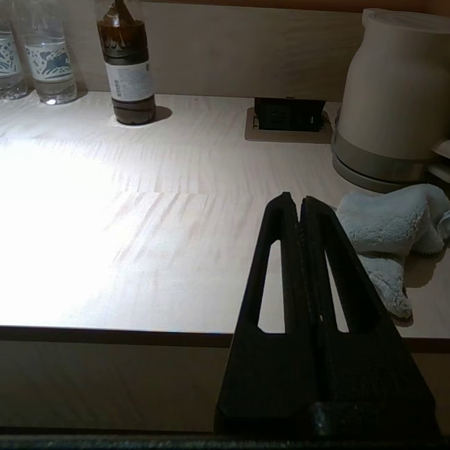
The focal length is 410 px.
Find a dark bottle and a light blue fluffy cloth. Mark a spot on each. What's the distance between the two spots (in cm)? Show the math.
Dark bottle: at (122, 29), depth ~ 55.0 cm
Light blue fluffy cloth: at (400, 222), depth ~ 35.3 cm
Difference across the image ~ 41.3 cm
Depth difference = 55.0 - 35.3 = 19.7 cm
Distance = sqrt(difference across the image**2 + depth difference**2) = sqrt(41.3**2 + 19.7**2) = 45.8 cm
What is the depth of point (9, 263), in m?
0.378
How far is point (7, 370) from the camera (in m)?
0.352
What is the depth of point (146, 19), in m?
0.659
